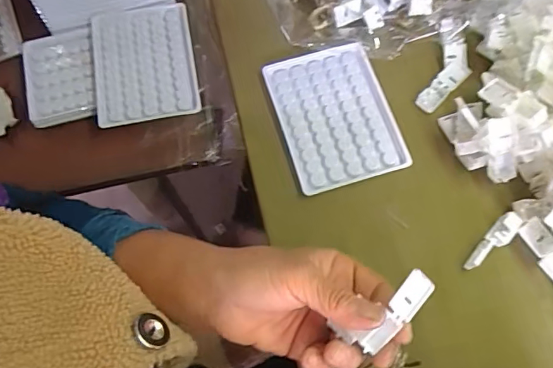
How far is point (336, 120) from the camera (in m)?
0.41
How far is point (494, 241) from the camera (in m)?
0.36
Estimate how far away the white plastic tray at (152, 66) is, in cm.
46.7
